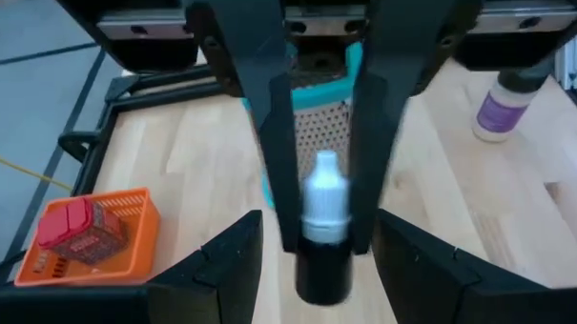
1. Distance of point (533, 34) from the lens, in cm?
12.7 cm
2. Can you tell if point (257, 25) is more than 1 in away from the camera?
Yes
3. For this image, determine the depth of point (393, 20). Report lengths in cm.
8.3 cm
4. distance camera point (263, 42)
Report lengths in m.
0.087 m
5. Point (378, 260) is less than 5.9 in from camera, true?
Yes
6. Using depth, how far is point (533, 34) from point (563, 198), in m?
0.329 m
